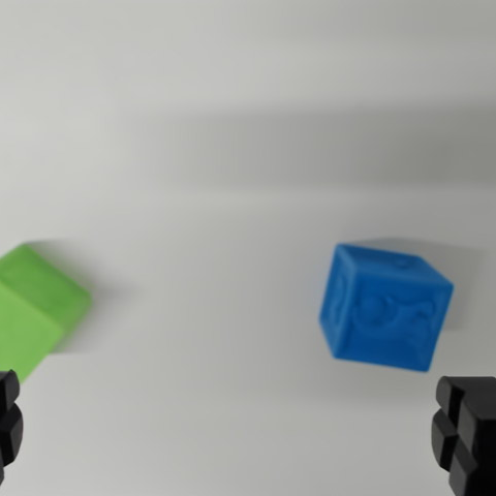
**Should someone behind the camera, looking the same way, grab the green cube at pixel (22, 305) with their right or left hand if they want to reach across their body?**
right

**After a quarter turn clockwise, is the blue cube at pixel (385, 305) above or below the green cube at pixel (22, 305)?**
below

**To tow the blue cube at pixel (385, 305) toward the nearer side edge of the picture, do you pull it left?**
no

